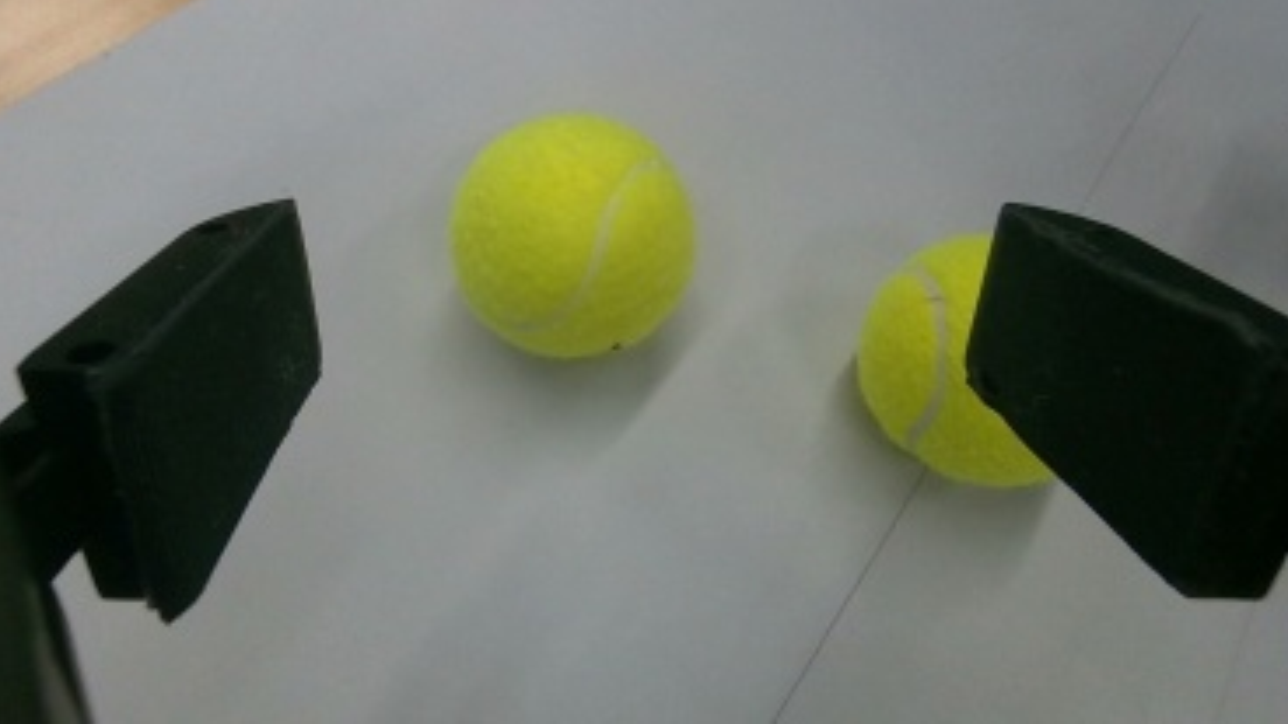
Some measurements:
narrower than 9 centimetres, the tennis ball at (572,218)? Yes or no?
yes
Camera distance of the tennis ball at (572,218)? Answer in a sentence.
Along the camera's viewing axis, the tennis ball at (572,218) is 17.9 centimetres out.
